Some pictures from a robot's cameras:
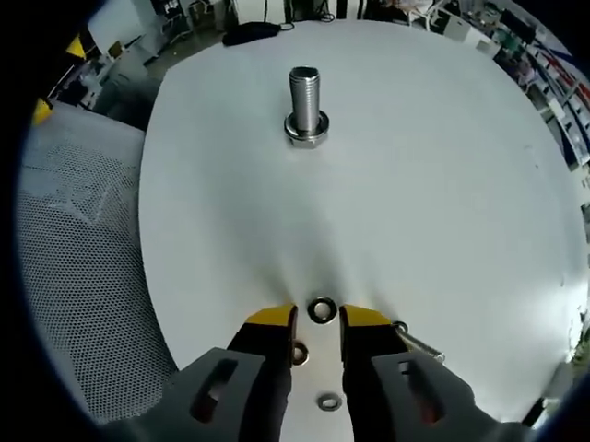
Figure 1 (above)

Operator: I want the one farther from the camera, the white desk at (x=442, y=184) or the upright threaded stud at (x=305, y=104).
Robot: the white desk
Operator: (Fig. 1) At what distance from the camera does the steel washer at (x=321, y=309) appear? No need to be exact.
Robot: 0.12 metres
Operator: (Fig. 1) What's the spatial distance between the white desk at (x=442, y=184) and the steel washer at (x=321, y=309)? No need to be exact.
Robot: 0.15 metres
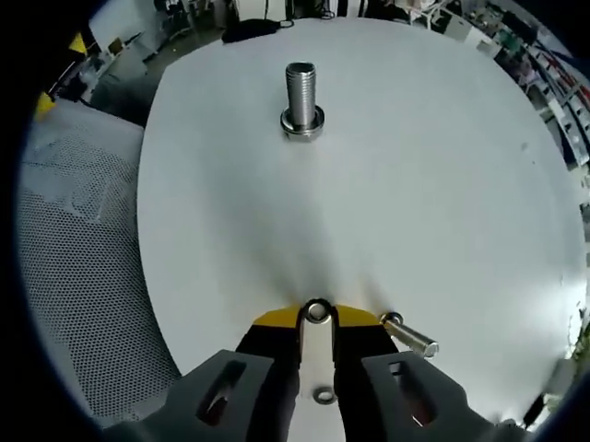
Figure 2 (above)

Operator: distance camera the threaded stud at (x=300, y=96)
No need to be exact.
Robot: 0.12 metres
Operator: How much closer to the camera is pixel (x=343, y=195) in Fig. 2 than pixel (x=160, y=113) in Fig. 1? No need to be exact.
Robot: 0.04 metres
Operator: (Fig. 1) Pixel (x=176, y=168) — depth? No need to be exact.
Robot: 0.16 metres
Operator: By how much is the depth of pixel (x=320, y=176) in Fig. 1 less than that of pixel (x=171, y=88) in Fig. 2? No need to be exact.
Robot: 0.05 metres
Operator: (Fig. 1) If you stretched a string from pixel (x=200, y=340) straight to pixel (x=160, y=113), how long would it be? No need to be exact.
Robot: 0.29 metres
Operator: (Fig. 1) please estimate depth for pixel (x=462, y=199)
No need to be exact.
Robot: 0.14 metres
